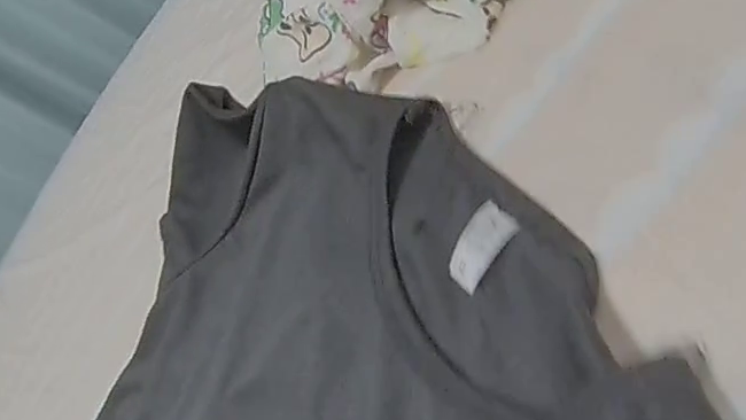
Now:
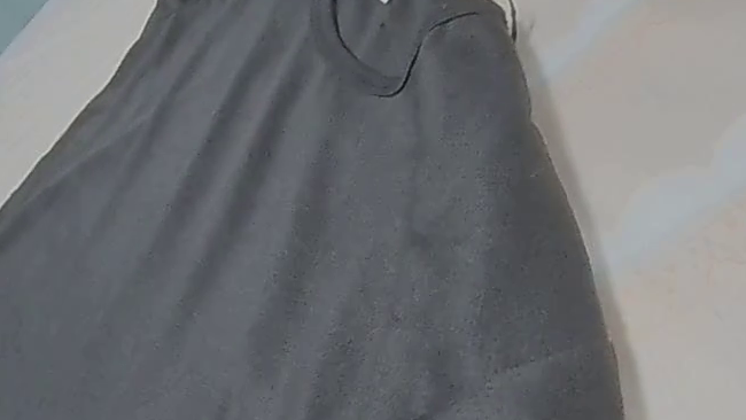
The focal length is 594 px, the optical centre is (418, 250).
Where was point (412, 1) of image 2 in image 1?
[509, 289]
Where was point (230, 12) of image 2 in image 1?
[259, 278]
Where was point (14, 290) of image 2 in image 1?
out of view
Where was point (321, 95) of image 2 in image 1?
out of view
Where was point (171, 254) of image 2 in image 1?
out of view
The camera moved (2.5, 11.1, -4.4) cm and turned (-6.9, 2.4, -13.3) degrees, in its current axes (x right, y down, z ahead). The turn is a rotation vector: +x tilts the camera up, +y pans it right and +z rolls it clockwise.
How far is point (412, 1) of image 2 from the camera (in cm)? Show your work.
Match in image 1: (509, 289)
Lens distortion: too large to triangulate
Depth: about 25.2 cm
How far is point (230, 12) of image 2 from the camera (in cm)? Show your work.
Match in image 1: (259, 278)
Lens distortion: too large to triangulate
Depth: about 36.4 cm
